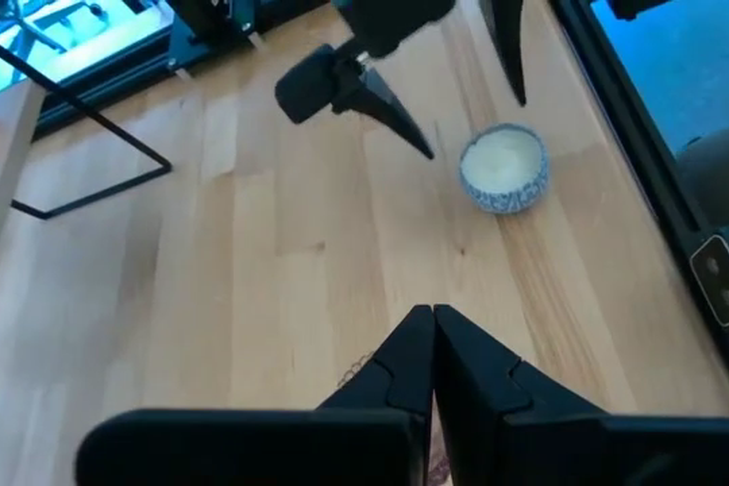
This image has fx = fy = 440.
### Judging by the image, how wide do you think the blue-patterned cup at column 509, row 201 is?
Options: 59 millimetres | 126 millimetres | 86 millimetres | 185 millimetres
59 millimetres

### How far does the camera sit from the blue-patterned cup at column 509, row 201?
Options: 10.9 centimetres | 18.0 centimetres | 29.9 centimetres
29.9 centimetres

